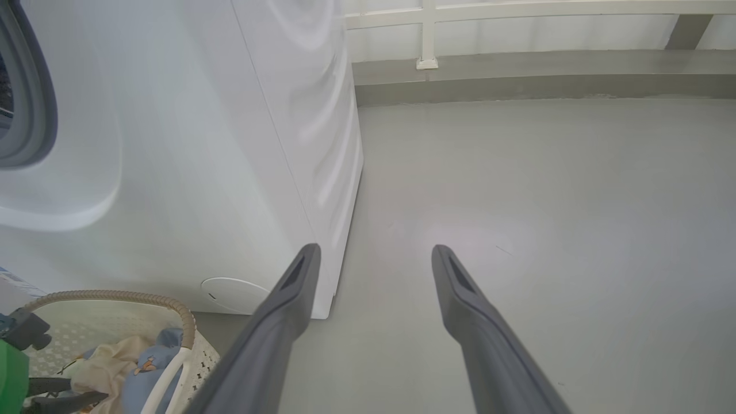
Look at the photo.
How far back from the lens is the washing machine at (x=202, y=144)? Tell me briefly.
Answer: Somewhere near 21.1 cm.
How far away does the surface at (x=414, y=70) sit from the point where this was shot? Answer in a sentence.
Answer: The camera is 96.0 cm from the surface at (x=414, y=70).
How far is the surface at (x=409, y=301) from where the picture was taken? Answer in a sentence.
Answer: The camera is 45.9 cm from the surface at (x=409, y=301).
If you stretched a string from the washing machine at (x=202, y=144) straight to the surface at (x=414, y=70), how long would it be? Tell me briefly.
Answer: Roughly 93.6 cm.
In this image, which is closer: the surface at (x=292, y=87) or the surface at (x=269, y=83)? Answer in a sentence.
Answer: The surface at (x=269, y=83) is in front.
